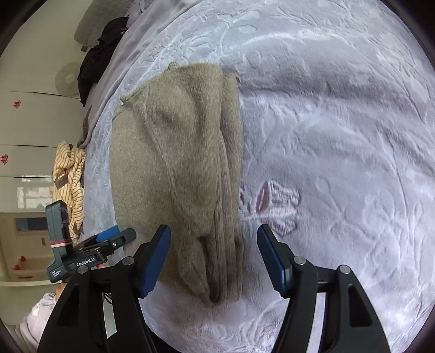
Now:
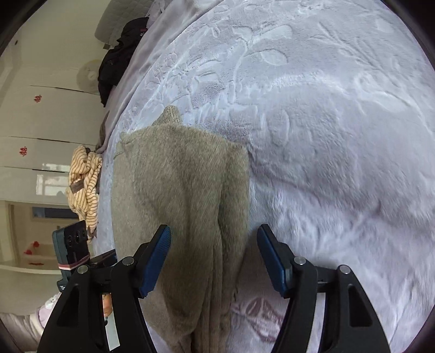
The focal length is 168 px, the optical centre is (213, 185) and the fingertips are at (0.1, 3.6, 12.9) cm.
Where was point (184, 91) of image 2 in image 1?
[180, 58]
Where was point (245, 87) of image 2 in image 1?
[229, 47]
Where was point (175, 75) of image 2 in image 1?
[170, 50]
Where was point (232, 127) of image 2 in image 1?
[223, 65]
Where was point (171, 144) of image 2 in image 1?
[180, 77]
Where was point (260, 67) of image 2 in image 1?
[238, 35]
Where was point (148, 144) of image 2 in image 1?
[159, 83]
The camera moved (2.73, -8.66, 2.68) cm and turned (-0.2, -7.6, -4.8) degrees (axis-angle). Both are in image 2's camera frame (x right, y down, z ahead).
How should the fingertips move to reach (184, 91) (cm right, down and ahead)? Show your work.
Match in image 1: (180, 58)
Lens distortion: too large to triangulate
Estimated depth: about 17.4 cm
Right of the camera: about -3.5 cm
Down from the camera: about -11.1 cm
Offset = (right, down, depth) - fingertips = (-3.5, -11.1, 17.4) - (0.1, 3.6, 12.9) = (-3.6, -14.7, 4.5) cm
Is that point where the fingertips would close? no
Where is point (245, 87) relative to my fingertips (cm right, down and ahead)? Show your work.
Match in image 1: (229, 47)
Lens distortion: too large to triangulate
Estimated depth: about 11.7 cm
Right of the camera: about 2.5 cm
Down from the camera: about -7.9 cm
Offset = (right, down, depth) - fingertips = (2.5, -7.9, 11.7) - (0.1, 3.6, 12.9) = (2.4, -11.5, -1.2) cm
Is that point where the fingertips would close? no
